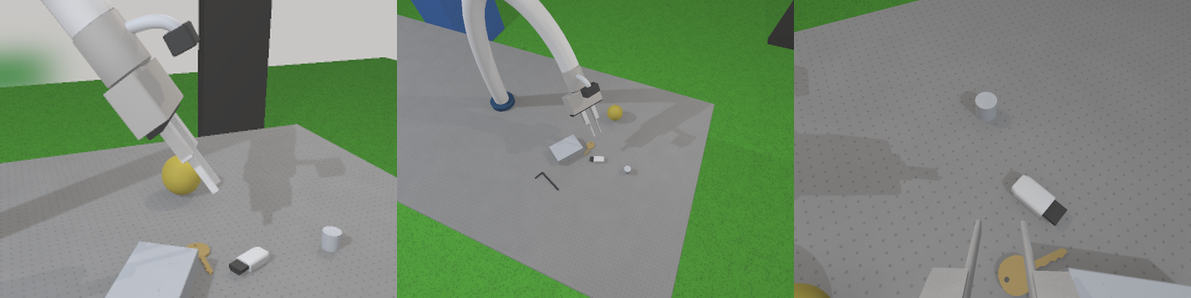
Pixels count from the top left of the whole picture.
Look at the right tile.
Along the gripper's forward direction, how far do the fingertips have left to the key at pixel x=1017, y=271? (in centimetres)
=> 5 cm forward.
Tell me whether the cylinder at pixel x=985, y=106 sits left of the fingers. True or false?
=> true
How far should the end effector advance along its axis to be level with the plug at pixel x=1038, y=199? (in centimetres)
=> 7 cm in the pointing direction.
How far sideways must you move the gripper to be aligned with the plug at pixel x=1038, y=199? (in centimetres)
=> About 3 cm to the right, I think.
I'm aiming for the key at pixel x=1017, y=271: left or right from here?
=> Right, as far as I can tell.
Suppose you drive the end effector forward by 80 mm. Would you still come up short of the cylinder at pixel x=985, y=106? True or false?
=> true
